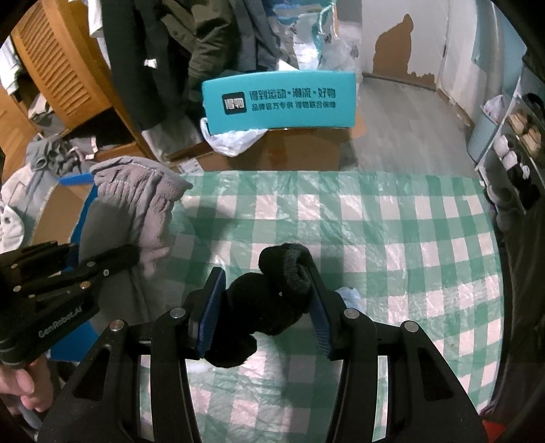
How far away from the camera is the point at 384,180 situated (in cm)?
26.6

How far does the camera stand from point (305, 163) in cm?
57.1

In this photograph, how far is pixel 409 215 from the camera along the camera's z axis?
247mm

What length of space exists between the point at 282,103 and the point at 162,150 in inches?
21.24

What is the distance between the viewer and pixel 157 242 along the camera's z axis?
6.15 inches

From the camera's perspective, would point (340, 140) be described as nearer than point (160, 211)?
No

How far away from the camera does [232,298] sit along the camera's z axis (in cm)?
10.0

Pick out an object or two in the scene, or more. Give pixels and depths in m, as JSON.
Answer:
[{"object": "rolled black sock", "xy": [269, 300], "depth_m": 0.095}]

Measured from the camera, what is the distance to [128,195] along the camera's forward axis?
0.442ft

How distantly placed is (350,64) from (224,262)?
493 millimetres

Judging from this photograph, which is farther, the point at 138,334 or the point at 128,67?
the point at 128,67

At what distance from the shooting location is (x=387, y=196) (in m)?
0.26

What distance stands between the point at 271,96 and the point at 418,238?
15.09 inches

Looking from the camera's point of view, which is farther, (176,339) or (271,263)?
(271,263)

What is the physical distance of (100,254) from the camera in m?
0.12

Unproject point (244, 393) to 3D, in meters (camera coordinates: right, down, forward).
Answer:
(-0.023, 0.202, 0.184)

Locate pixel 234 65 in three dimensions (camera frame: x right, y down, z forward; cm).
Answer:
(-6.7, -35.7, 38.7)

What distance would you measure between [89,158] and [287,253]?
117.4 cm
